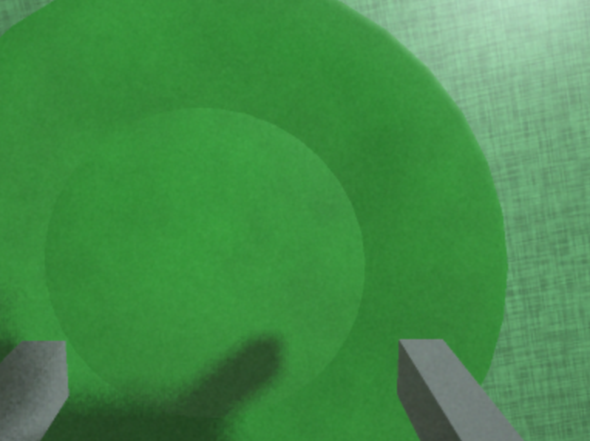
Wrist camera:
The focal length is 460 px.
Question: In this camera frame, is the surface at column 397, row 435 above or below where the gripper is pointing, i.e. should it move up or down?
Answer: Down.

Question: What's the offset between my fingertips and the plate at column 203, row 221, per axis of my own frame?
Answer: Left: 0.6 inches, up: 1.0 inches, forward: 2.7 inches.

Question: How far does the hand have to reach forward to get level with the surface at column 541, row 355?
Answer: 2.6 inches.

Question: Need the left-right offset of the surface at column 397, row 435 wrt the fingertips.
Answer: Right: 2.6 inches.

Question: How far should I advance the hand so its fingertips are level with the surface at column 397, row 435?
Answer: 2.0 inches.

